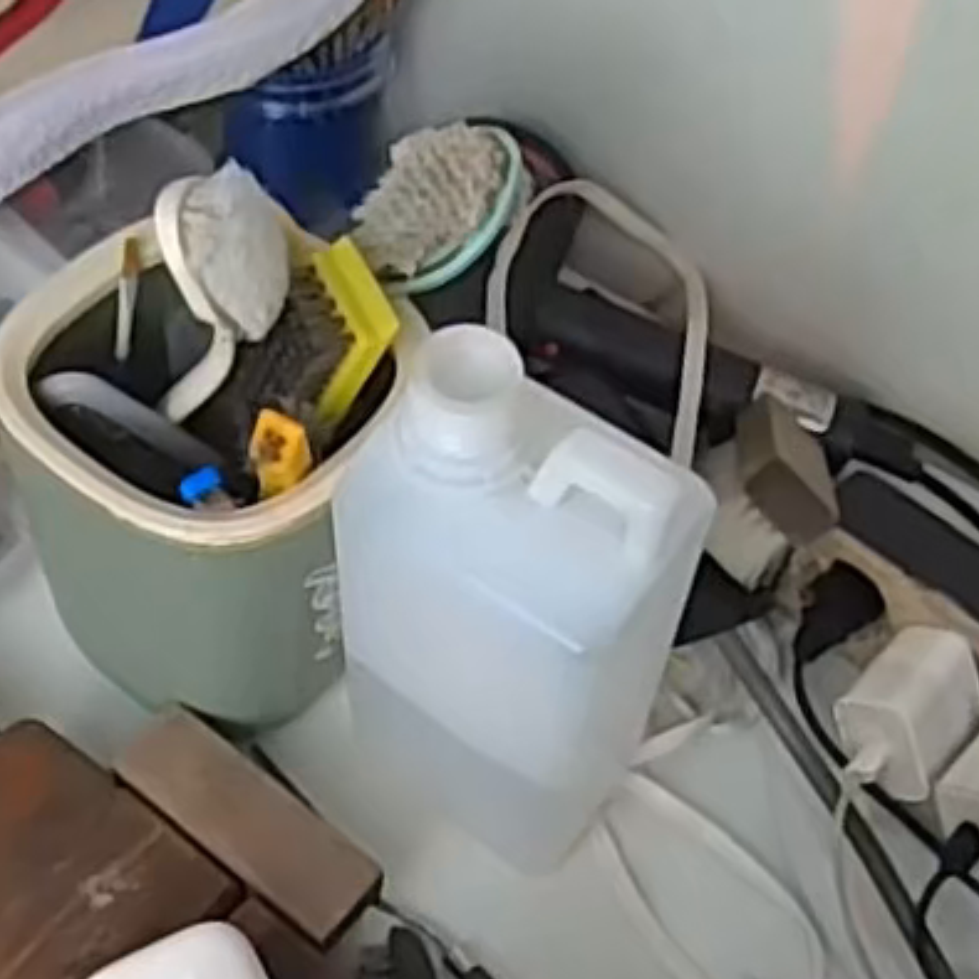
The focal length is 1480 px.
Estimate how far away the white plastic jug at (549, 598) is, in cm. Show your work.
Edges: (605, 421), (372, 769)
True span ≈ 12.7 cm
Apparent span = √((605 − 372)² + (769 − 421)²) = 419 px
Distance = focal length × true span / apparent span = 1480 × 12.7 / 419 = 44.9 cm
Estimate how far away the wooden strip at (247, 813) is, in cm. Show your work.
Edges: (137, 732), (357, 913)
True span ≈ 9.4 cm
Apparent span = √((357 − 137)² + (913 − 732)²) = 285 px
Distance = focal length × true span / apparent span = 1480 × 9.4 / 285 = 48.8 cm
